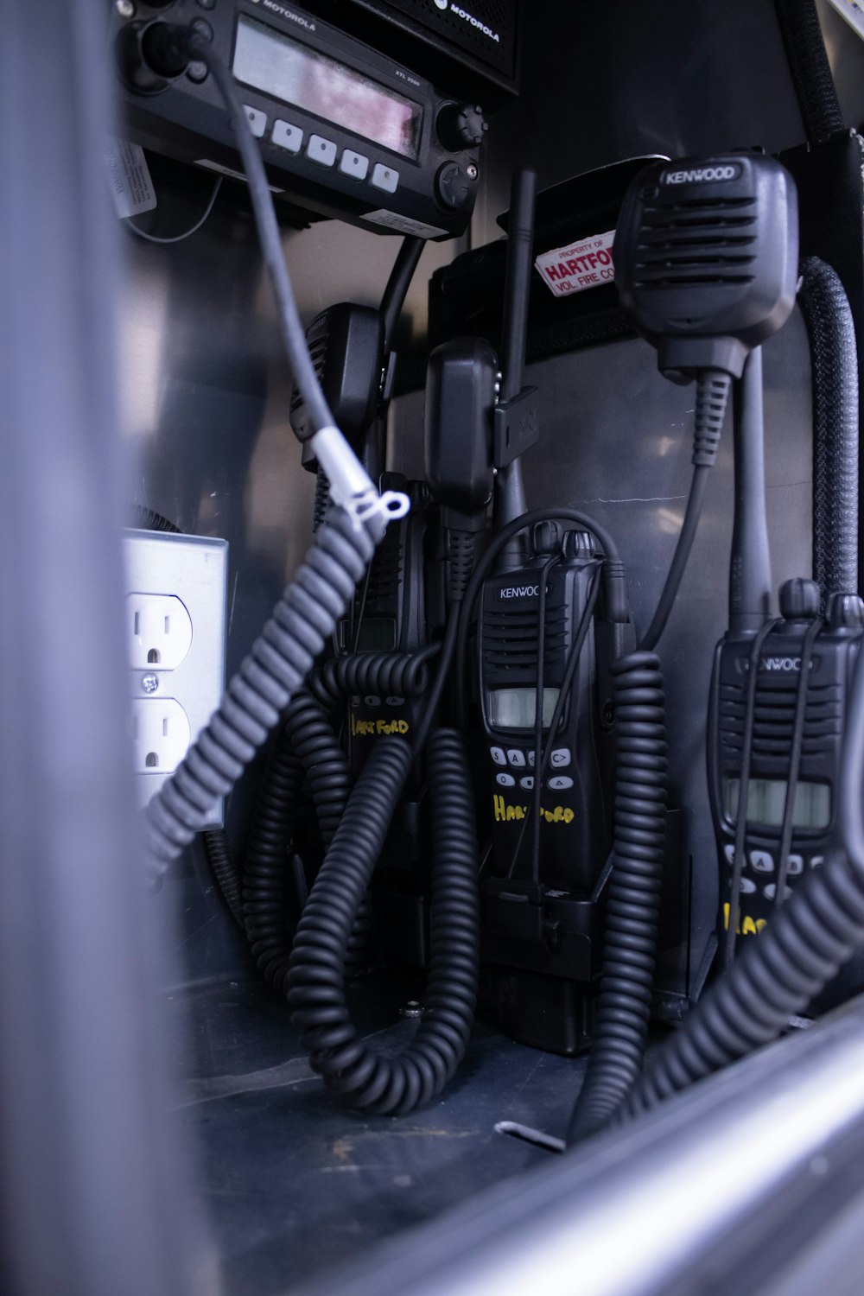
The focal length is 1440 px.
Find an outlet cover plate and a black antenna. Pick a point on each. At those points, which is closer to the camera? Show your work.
Outlet cover plate: pixel (209, 629), depth: about 53.8 cm
Black antenna: pixel (516, 365), depth: about 61.8 cm
Comparison: 53.8 < 61.8
Closer: outlet cover plate
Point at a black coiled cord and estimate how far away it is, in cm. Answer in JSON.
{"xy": [640, 822], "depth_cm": 52.0}
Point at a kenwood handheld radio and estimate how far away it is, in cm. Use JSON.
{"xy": [511, 709], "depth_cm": 57.1}
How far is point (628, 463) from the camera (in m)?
0.643
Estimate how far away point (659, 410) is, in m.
0.630
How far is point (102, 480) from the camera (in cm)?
26.4
